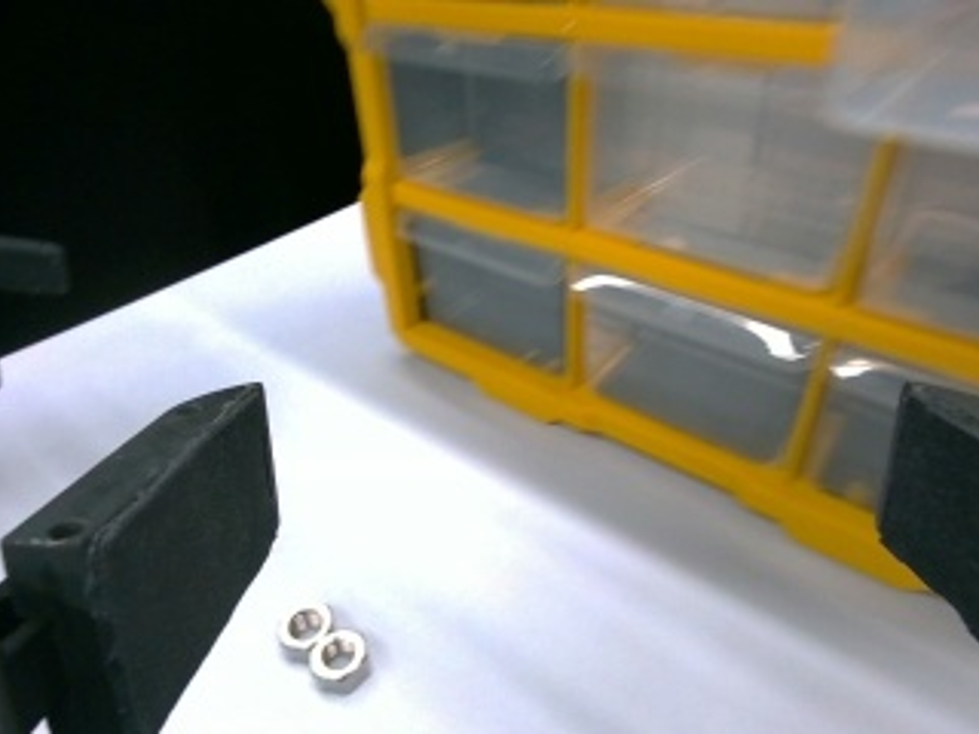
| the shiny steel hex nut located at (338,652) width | 2 cm. |
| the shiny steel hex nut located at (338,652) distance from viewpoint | 27 cm. |
